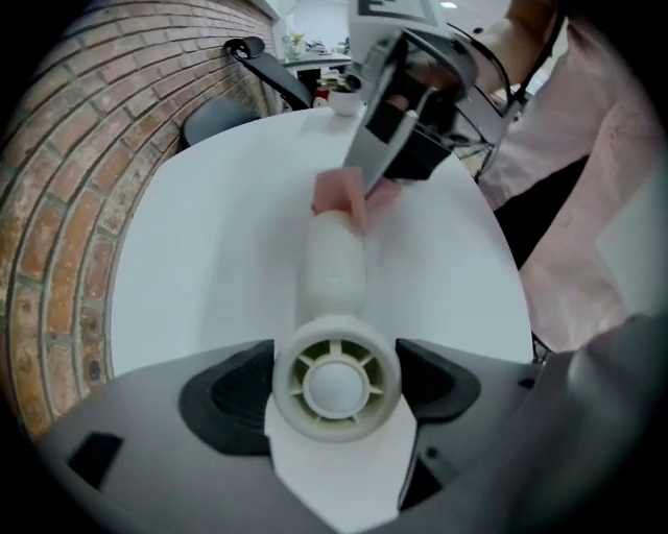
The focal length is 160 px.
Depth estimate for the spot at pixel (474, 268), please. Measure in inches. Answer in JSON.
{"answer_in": 4.8}
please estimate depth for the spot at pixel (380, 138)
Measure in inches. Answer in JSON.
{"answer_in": 3.2}
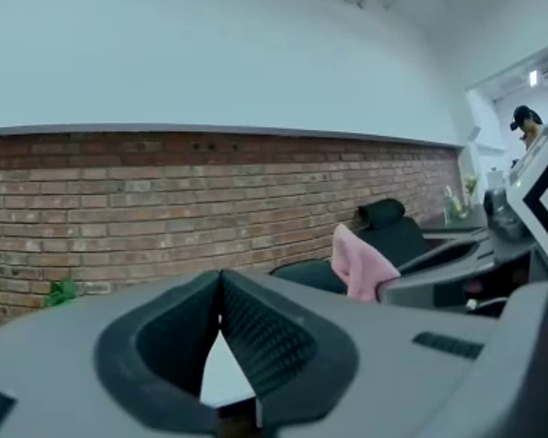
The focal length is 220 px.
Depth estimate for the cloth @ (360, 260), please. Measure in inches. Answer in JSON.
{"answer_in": 8.0}
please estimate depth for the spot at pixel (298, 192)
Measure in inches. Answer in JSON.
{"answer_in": 45.5}
